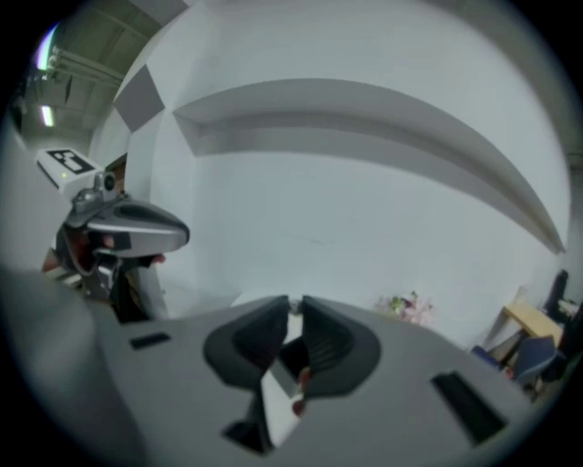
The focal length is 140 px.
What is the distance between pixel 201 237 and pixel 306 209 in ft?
1.601

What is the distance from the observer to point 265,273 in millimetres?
530

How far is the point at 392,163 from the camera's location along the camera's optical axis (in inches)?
14.49

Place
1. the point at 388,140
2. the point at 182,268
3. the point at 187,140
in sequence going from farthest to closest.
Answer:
the point at 182,268
the point at 187,140
the point at 388,140

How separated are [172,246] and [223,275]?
536 mm

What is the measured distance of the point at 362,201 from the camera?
41.4cm

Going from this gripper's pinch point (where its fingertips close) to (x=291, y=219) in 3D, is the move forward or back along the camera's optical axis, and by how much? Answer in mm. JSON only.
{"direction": "forward", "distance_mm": 365}

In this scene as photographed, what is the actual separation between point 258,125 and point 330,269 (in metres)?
0.596

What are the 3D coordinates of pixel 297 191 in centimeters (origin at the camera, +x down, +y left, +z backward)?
(-13.4, -1.4, -45.0)

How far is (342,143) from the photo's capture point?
1.278ft

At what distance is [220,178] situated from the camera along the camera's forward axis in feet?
1.630

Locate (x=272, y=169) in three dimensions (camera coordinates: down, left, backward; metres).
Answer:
(-0.215, 0.071, -0.452)

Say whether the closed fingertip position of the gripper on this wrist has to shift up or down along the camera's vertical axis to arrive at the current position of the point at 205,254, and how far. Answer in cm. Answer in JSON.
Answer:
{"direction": "down", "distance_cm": 5.9}

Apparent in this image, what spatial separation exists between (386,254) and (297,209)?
0.353m

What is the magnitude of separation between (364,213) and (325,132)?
0.299 meters

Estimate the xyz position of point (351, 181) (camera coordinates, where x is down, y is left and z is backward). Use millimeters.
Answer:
(-161, -186, -409)

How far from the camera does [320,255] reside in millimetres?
476

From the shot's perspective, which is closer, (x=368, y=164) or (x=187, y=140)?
(x=368, y=164)

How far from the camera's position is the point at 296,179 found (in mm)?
443

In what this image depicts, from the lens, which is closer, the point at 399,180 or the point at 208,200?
the point at 399,180

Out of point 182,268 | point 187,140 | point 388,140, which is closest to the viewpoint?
point 388,140

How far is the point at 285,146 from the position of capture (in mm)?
428

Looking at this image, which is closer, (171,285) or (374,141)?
(374,141)

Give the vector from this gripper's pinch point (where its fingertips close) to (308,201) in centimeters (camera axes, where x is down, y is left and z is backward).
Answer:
(-15.3, -5.7, -34.3)

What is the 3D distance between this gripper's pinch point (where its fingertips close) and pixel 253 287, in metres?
0.514

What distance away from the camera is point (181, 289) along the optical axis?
525mm

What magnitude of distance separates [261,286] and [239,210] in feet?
1.070
